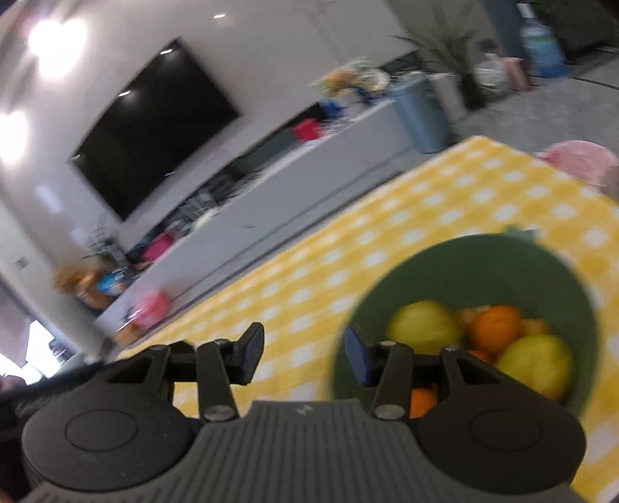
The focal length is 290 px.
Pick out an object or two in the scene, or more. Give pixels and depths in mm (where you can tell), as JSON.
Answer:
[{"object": "green bowl", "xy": [514, 266], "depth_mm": 185}, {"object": "pink stool", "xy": [580, 163]}, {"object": "yellow checked tablecloth", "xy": [387, 240], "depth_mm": 400}]

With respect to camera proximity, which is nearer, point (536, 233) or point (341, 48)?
point (536, 233)

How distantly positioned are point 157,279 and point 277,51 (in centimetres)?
172.5

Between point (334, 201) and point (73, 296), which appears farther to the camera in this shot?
point (73, 296)

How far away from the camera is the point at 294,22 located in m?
1.281

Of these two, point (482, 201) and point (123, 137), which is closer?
point (482, 201)

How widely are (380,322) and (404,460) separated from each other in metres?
0.205

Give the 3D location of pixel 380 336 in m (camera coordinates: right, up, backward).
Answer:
(0.066, -0.066, -0.241)

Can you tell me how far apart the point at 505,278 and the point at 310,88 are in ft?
5.602

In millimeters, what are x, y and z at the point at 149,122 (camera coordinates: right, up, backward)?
(-968, 860, -1465)

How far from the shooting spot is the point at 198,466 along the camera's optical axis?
4.1 cm

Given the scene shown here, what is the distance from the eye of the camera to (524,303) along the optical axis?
0.187 metres

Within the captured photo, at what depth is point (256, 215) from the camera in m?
1.684

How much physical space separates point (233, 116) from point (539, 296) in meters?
1.714

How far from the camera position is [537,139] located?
2.920 feet

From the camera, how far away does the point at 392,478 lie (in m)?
0.038

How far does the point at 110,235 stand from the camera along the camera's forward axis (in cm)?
192.1

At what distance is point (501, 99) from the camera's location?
4.248 ft
